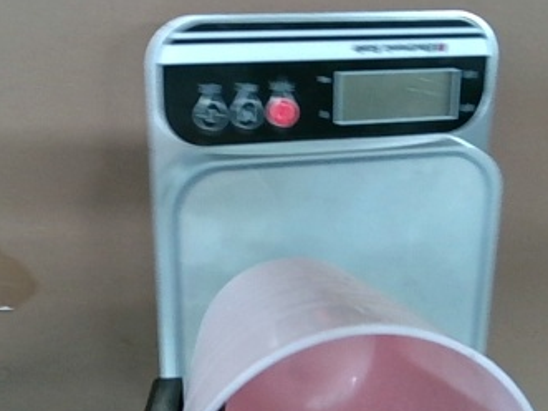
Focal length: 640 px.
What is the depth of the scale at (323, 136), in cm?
26.9
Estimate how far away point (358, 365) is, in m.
0.206
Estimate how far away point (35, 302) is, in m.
0.280
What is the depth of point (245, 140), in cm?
25.8
